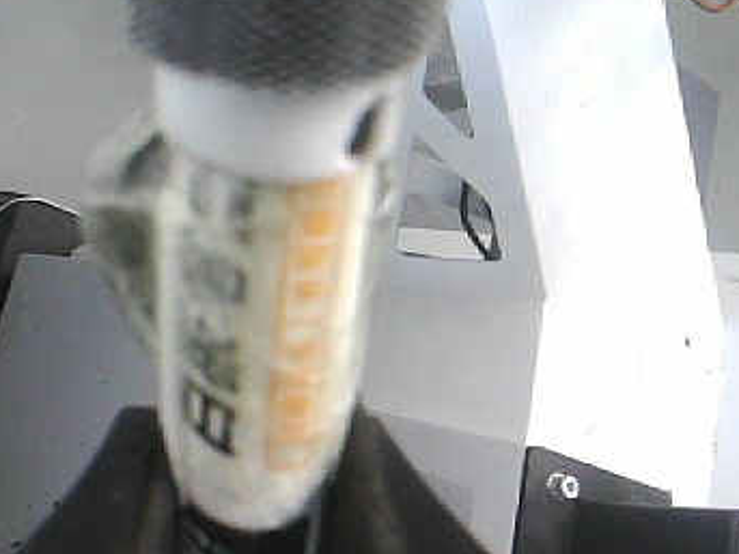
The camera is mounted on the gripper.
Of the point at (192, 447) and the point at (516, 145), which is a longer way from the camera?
point at (516, 145)
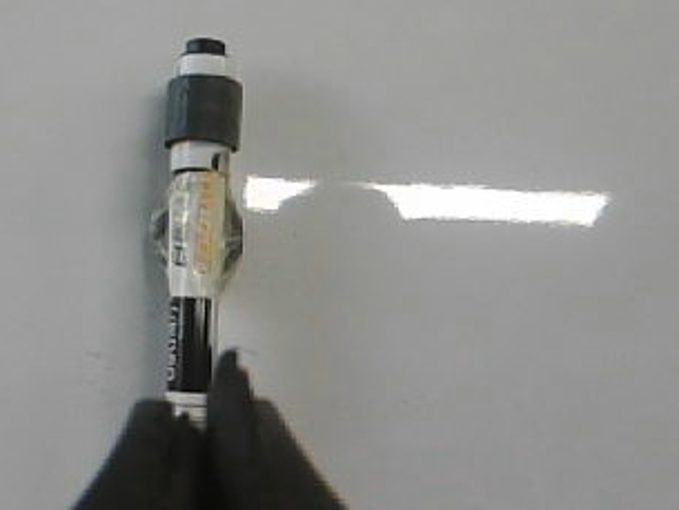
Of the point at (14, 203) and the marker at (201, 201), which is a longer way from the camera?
point at (14, 203)
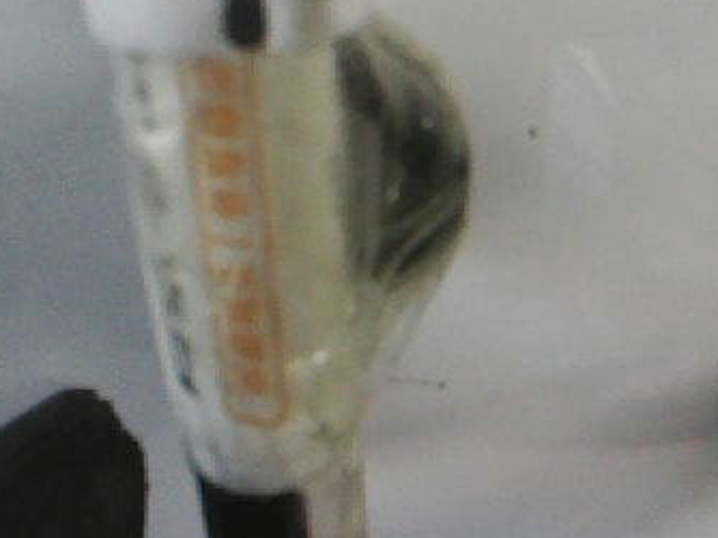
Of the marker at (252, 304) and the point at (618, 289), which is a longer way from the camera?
point at (618, 289)
